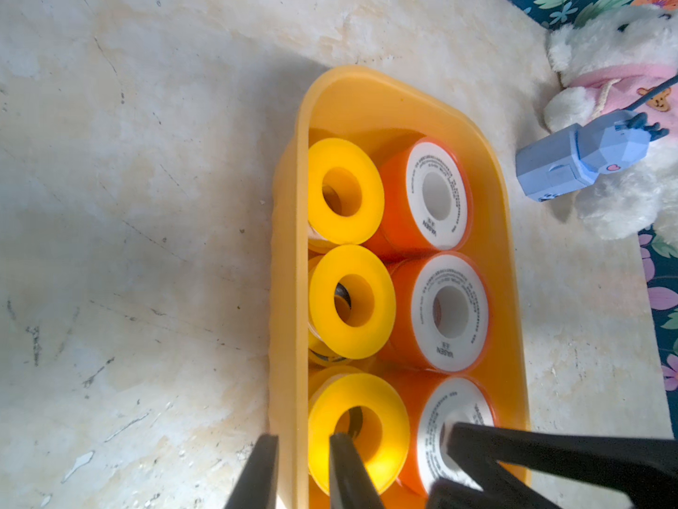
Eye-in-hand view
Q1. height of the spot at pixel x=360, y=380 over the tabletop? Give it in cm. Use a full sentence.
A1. Relative to the tabletop, the height of the spot at pixel x=360, y=380 is 5.8 cm.

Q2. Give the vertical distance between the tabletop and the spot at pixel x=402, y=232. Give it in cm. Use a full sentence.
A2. Relative to the tabletop, the height of the spot at pixel x=402, y=232 is 4.9 cm.

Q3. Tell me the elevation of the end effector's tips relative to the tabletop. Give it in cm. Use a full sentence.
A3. The fingertips are 9.7 cm off the tabletop.

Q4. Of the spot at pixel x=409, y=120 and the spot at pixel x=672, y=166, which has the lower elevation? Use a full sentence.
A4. The one that's lower is the spot at pixel x=409, y=120.

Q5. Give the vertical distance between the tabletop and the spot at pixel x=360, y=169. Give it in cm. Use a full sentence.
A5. Relative to the tabletop, the height of the spot at pixel x=360, y=169 is 5.2 cm.

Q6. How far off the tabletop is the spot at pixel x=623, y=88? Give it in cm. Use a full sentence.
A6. Relative to the tabletop, the height of the spot at pixel x=623, y=88 is 6.6 cm.

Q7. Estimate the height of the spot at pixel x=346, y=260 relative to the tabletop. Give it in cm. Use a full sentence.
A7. Relative to the tabletop, the height of the spot at pixel x=346, y=260 is 5.4 cm.

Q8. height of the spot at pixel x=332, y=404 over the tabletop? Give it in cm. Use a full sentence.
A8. Measured up from the tabletop, the spot at pixel x=332, y=404 is at 5.8 cm.

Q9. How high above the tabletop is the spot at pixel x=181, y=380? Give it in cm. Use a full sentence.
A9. Measured up from the tabletop, the spot at pixel x=181, y=380 is at 0.0 cm.

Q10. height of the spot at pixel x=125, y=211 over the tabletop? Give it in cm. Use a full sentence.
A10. The spot at pixel x=125, y=211 is 0.0 cm above the tabletop.

